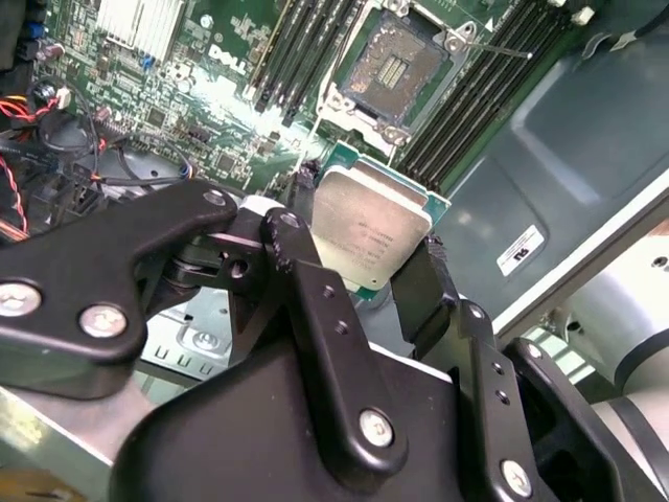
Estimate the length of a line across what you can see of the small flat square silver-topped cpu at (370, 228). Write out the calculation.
Actual span ≈ 4.2 cm
Edge pixels: (314, 195), (412, 253)
Apparent span = sqrt((412 - 314)^2 + (253 - 195)^2) = 114 px
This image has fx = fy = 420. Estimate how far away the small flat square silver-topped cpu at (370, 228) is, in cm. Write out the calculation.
Depth = focal length * actual span / apparent span = 420 * 4.2 / 114 = 15.5 cm
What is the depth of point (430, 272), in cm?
13.9
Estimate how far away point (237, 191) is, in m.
0.329
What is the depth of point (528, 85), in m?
0.284
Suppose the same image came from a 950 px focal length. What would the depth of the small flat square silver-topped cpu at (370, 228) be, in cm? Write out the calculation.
Depth = focal length * actual span / apparent span = 950 * 4.2 / 114 = 35.0 cm
